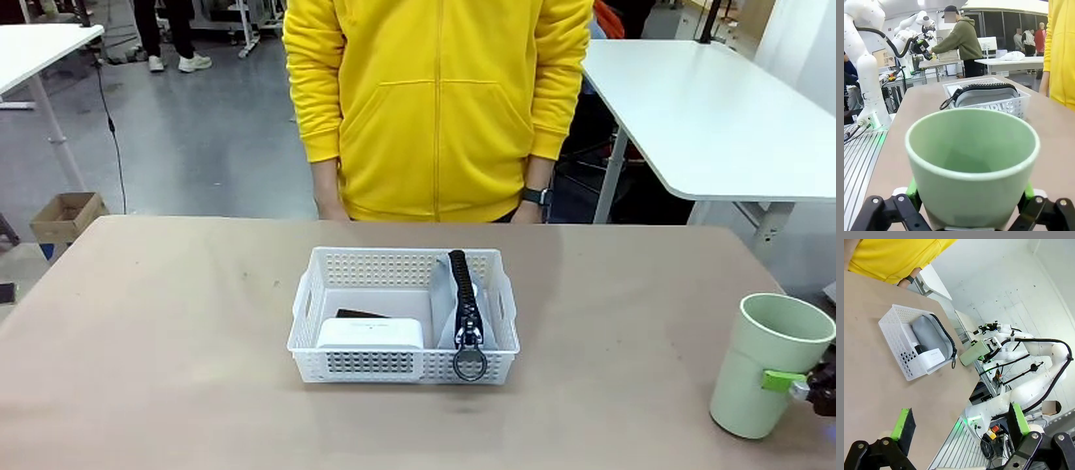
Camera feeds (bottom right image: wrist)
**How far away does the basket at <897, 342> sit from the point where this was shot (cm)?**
It's 44.6 cm away.

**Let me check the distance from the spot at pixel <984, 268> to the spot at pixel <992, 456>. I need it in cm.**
Somewhere around 337.4 cm.

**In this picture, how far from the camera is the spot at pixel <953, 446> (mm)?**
732 mm.

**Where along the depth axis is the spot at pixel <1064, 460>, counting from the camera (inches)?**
Somewhere near 2.7 in.

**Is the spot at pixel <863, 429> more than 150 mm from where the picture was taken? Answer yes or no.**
yes

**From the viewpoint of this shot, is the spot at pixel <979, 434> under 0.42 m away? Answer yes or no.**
no

